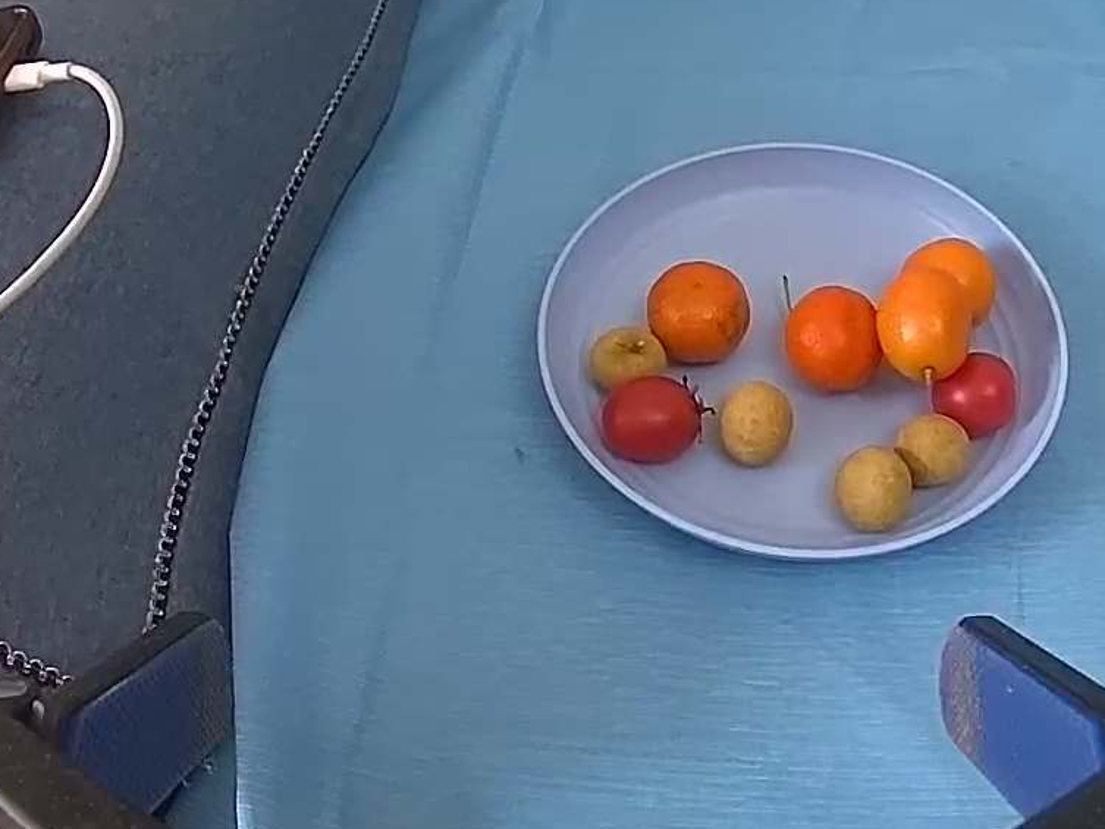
[request] The smooth round plate: how wide (inches)? Number only.
[reply] 7.8
[request] Depth estimate for the smooth round plate, please. Measure in inches. Number only.
[reply] 17.7
[request] Now find how far the smooth round plate at [807, 212] is from the red fruit at [652, 417]. Measure in inches. Number only.
[reply] 5.1
